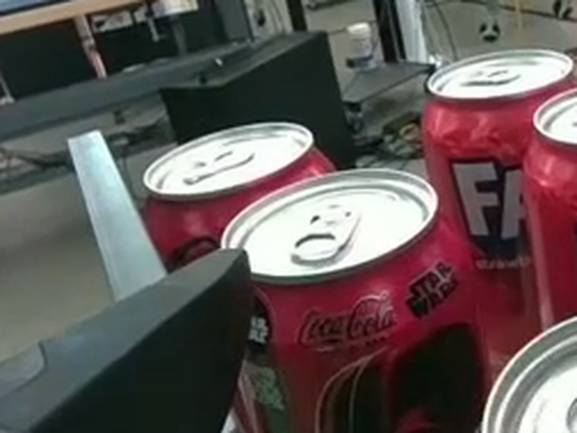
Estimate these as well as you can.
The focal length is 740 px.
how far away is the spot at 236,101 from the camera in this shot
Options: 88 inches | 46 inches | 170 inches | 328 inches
88 inches
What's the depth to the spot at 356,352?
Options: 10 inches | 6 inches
6 inches
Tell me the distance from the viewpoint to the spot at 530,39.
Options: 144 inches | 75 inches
144 inches
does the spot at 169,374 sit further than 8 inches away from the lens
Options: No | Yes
No
